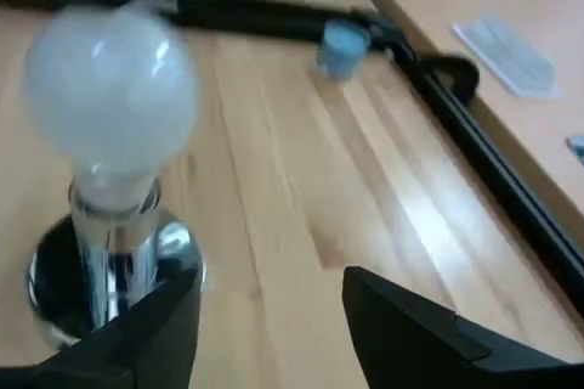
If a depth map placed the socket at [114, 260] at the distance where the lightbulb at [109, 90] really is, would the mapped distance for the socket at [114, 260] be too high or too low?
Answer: Too low.
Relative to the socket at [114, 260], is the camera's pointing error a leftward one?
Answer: No.
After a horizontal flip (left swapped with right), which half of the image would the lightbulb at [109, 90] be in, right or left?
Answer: Right.
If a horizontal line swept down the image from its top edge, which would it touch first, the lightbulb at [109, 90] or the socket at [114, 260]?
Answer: The lightbulb.
